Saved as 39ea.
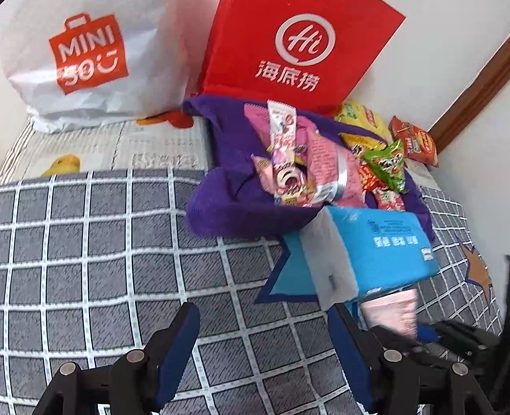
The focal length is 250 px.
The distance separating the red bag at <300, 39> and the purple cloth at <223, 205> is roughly 25.7 cm.
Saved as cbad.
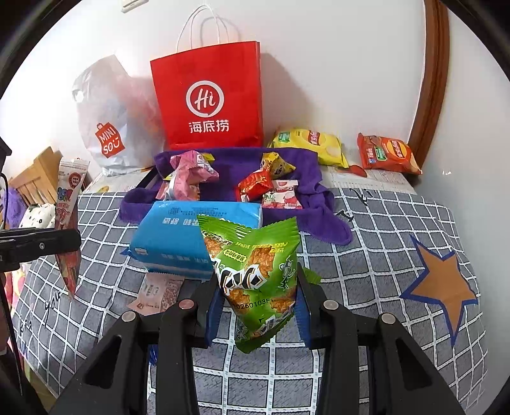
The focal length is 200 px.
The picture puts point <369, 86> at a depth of 36.6 cm.
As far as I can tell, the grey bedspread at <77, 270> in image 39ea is 16.2 cm from the camera.
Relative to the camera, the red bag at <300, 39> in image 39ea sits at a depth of 27.9 cm.
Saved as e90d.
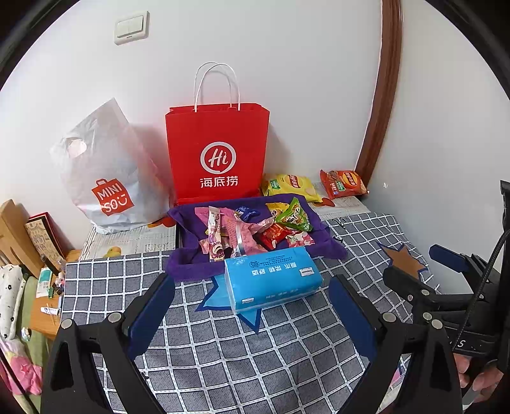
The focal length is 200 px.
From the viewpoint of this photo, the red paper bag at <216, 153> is 42.9 cm away.
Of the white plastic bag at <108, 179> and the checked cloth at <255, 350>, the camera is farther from the white plastic bag.
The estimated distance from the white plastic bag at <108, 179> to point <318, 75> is 62.4 cm.
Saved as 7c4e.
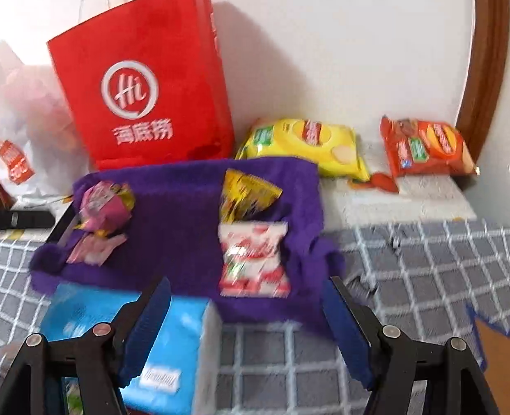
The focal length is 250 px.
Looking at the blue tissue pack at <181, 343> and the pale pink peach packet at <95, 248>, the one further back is the pale pink peach packet.
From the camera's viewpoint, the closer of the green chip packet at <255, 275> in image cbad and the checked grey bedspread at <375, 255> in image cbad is the green chip packet.
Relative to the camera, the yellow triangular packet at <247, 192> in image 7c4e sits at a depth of 24.7 cm.
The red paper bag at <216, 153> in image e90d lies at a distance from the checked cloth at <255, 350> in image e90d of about 40.7 cm.
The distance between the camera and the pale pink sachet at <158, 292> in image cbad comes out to 18.8 cm.
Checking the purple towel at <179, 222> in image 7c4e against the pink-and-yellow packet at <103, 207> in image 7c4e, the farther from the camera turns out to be the purple towel.
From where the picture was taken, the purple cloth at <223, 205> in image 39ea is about 20.7 cm away.
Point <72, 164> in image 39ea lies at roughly 22.5 cm from the camera.
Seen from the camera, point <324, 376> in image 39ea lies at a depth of 17.0 cm.
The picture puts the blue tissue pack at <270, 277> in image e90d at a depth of 30.5 cm.
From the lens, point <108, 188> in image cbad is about 38.9 cm away.
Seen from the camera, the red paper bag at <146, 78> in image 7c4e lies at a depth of 26.1 cm.
